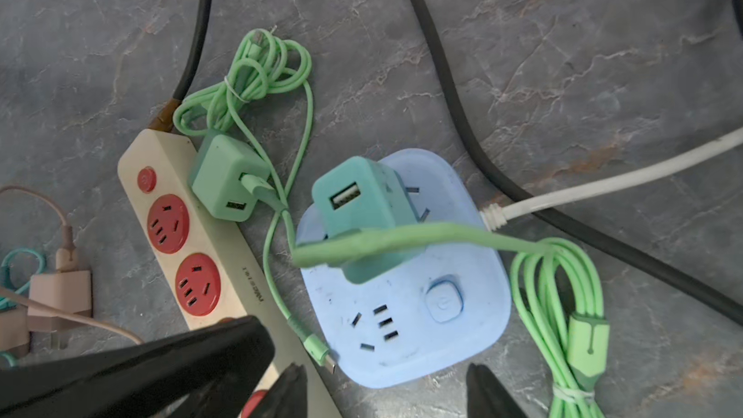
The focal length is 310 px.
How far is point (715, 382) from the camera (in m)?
0.135
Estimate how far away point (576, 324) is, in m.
0.135
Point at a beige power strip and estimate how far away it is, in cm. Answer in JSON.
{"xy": [158, 158], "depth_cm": 21.2}
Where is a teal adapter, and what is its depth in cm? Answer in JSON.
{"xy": [228, 174], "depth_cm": 18.3}
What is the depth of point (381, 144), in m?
0.190
